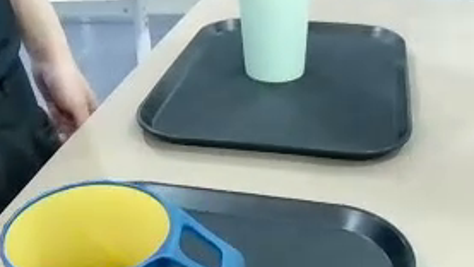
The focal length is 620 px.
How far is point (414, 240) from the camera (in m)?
0.429
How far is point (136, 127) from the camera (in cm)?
60.0
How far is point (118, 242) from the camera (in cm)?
29.6
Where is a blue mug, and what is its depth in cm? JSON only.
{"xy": [93, 254], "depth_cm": 30.0}
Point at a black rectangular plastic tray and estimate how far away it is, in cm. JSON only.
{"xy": [346, 108], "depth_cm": 59.9}
